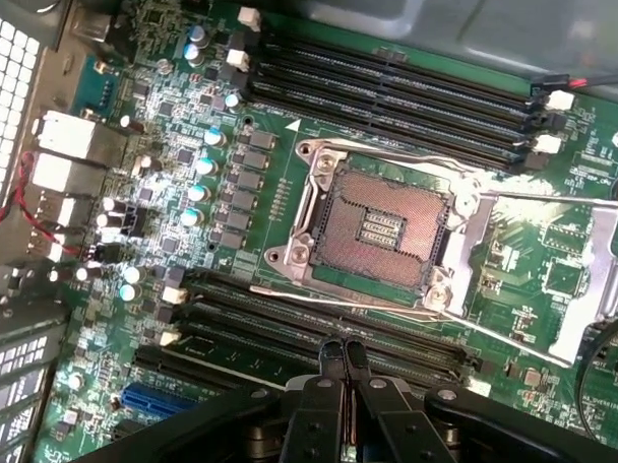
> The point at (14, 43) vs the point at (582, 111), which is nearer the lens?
the point at (14, 43)
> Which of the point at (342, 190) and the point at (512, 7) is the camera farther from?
the point at (342, 190)
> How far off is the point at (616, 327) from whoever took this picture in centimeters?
16.5 cm
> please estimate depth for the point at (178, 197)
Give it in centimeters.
20.5 cm
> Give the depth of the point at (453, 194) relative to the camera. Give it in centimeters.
19.5 cm
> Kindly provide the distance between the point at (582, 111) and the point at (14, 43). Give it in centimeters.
25.1 cm
